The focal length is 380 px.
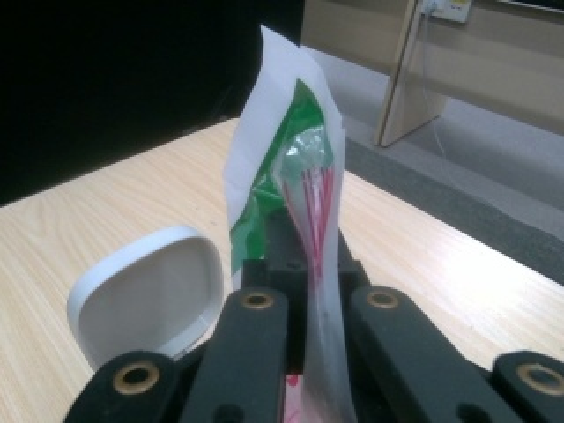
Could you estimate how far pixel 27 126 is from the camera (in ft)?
2.570

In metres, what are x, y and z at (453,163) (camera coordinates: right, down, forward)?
(0.804, -0.228, 1.845)

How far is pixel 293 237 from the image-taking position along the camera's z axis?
9.4 centimetres

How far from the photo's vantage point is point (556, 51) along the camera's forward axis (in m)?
1.311

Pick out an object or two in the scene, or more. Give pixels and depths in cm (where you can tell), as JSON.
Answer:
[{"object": "open lid", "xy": [145, 305], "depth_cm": 17.7}, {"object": "bag", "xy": [302, 177]}]

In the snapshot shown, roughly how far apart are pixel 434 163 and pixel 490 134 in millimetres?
494

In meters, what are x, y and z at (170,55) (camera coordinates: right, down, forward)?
(-0.302, -0.420, 1.013)

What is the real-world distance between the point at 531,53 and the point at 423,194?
1.997ft

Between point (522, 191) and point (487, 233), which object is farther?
point (522, 191)

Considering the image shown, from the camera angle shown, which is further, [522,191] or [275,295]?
[522,191]

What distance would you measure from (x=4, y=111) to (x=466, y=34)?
1497 mm

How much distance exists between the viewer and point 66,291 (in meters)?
0.350

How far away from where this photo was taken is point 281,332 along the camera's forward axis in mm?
63

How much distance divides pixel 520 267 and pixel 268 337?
0.447 meters

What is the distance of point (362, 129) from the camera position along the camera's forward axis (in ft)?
6.631

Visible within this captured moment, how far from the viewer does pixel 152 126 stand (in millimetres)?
1040

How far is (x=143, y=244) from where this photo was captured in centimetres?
16.1

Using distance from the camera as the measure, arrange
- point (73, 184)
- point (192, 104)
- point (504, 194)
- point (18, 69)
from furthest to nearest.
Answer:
point (504, 194)
point (192, 104)
point (18, 69)
point (73, 184)
